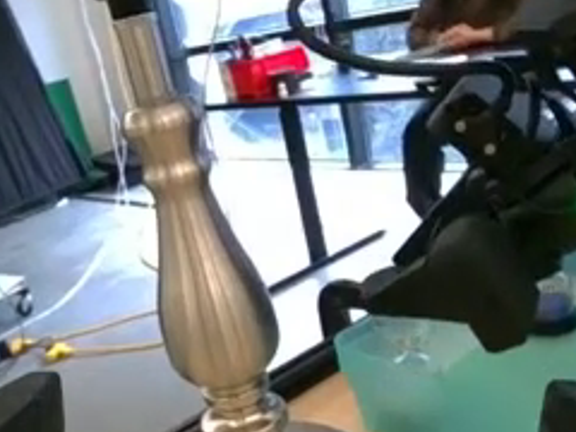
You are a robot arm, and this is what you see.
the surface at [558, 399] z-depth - 10.4 centimeters.
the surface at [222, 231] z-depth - 37.8 centimeters.
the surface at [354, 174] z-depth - 423.9 centimeters.
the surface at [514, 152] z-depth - 40.8 centimeters.
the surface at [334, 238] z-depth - 346.8 centimeters.
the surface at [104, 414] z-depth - 244.0 centimeters.
